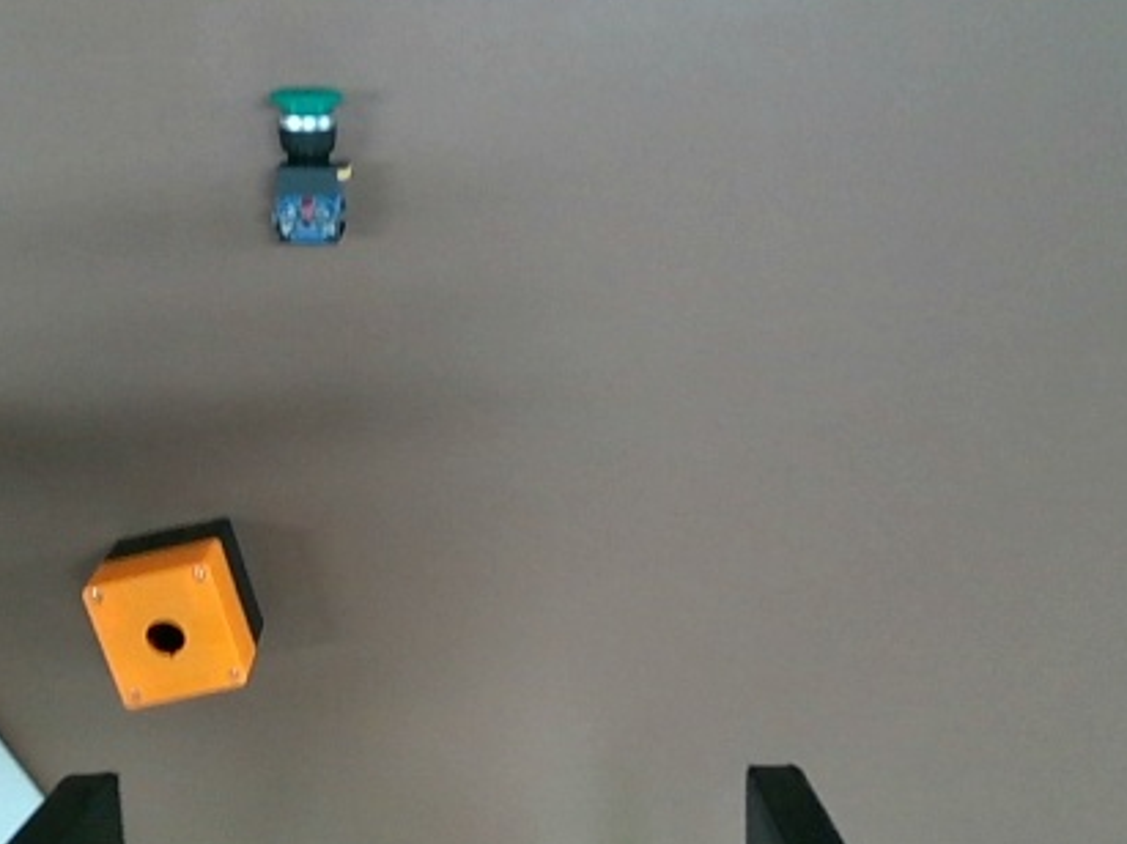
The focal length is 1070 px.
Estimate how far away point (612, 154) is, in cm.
57.7
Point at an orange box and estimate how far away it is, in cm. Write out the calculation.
Pixel: (174, 609)
Opposite edges: (156, 532), (191, 695)
Size in the image = √((191 - 156)² + (695 - 532)²) = 167 px
Physical size ≈ 9.7 cm
Depth = focal length · physical size / size in the image = 1070 · 9.7 / 167 = 62.1 cm
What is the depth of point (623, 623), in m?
0.671
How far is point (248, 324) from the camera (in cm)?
59.9
